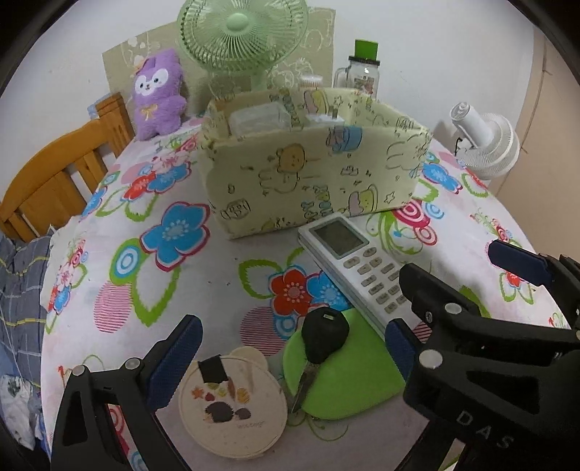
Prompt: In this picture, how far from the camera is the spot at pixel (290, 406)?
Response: Roughly 0.121 m

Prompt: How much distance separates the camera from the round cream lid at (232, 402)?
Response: Roughly 0.115 m

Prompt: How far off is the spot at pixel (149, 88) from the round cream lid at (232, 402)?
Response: Roughly 0.560 m

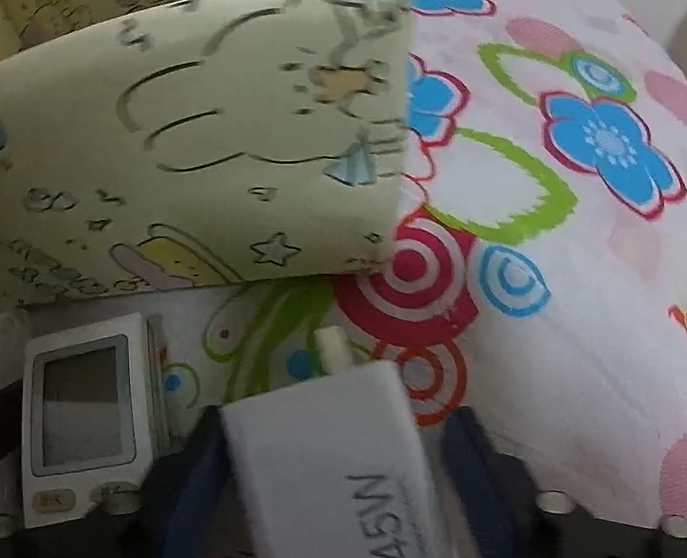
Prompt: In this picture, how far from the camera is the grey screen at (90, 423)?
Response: Roughly 0.102 m

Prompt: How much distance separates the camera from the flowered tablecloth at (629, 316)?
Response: Roughly 0.136 m

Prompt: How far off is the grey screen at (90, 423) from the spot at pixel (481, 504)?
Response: Roughly 0.102 m

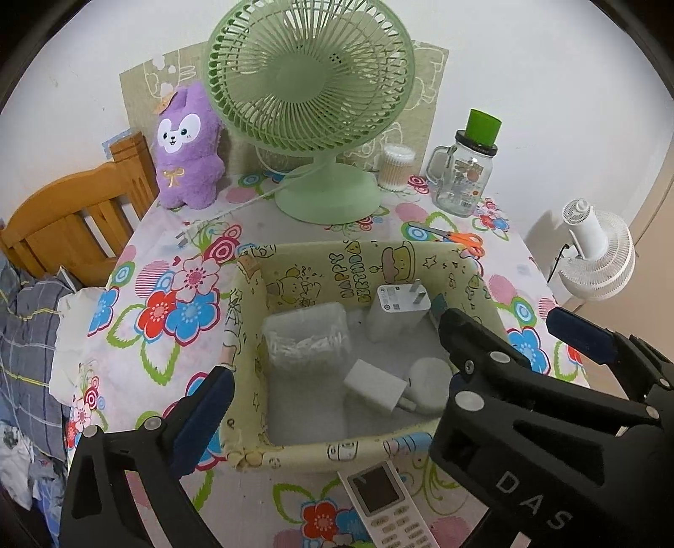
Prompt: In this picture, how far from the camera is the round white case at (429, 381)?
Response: Roughly 0.210 m

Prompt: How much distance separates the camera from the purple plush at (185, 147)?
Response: Roughly 0.301 m

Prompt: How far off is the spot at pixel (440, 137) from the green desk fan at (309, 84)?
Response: Roughly 0.360 m

